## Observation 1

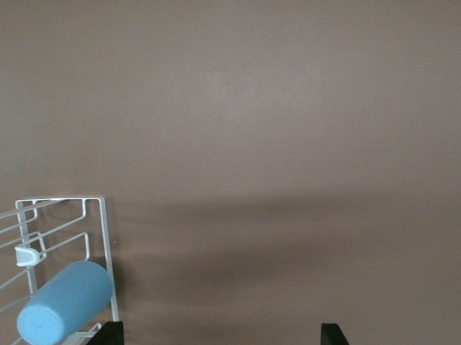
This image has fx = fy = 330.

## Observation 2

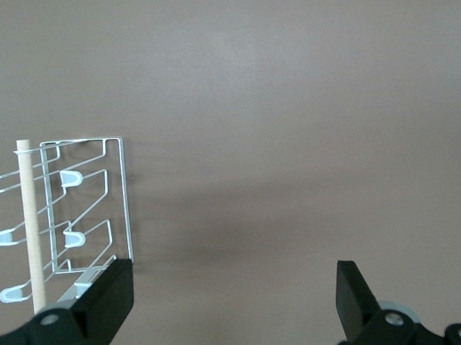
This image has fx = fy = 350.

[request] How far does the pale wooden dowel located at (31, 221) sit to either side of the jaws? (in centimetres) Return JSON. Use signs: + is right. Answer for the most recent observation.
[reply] {"right_cm": -26.8}
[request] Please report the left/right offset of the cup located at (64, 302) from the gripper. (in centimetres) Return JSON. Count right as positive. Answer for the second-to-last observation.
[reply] {"right_cm": -20.9}
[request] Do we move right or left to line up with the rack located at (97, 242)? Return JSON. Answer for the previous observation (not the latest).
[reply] {"value": "left"}
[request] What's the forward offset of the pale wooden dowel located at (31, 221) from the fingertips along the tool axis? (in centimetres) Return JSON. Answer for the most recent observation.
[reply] {"value_cm": 25.0}
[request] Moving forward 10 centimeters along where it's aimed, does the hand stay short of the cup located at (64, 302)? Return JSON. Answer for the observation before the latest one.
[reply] {"value": true}
